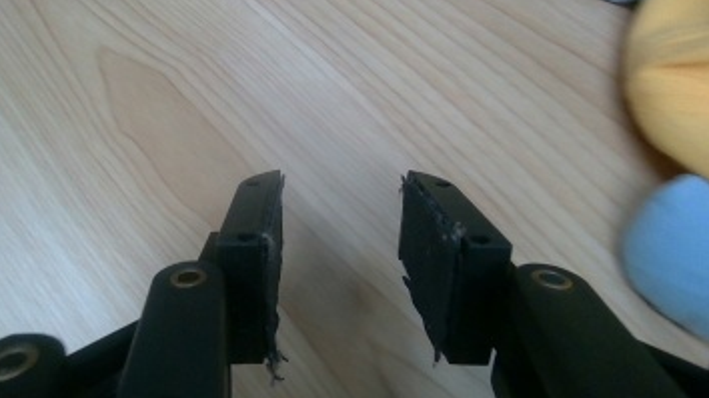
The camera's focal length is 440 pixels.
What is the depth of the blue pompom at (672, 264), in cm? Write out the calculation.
Physical size ≈ 3.8 cm
Opposite edges: (672, 181), (672, 321)
Size in the image = 321 - 181 = 140 px
Depth = focal length × physical size / size in the image = 440 × 3.8 / 140 = 11.9 cm
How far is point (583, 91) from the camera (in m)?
0.149
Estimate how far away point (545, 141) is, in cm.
14.0
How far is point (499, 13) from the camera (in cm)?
16.2
